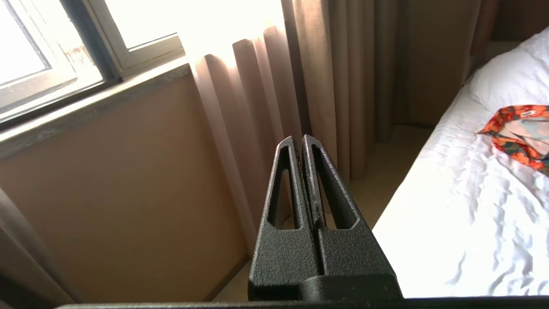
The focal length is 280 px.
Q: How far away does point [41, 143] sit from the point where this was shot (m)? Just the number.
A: 0.703
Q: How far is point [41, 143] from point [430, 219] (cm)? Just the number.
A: 108.8
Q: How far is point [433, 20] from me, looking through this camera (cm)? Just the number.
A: 175.0
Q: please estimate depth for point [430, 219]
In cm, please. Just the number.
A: 80.3
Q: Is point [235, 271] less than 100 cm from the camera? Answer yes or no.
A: No.
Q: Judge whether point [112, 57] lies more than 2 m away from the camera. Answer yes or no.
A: No.
